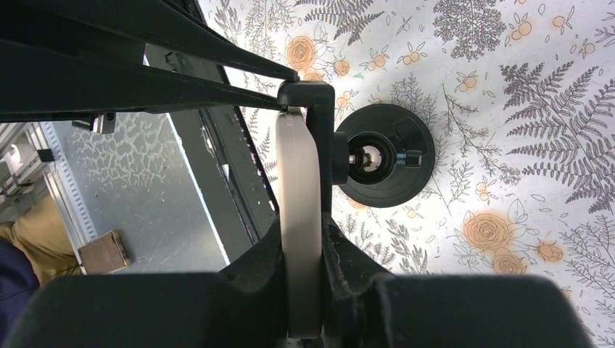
The spot at [347, 235] has a depth from the camera of 0.398 meters.
Measured from the camera, the spot at [389, 128] is 0.329 meters away.
The depth at the spot at [534, 187] is 0.298 meters.
Taking depth into account, the spot at [389, 128] and the spot at [534, 187] are 0.149 meters apart.
Seen from the camera, the spot at [495, 133] lies at a depth of 0.304 meters.
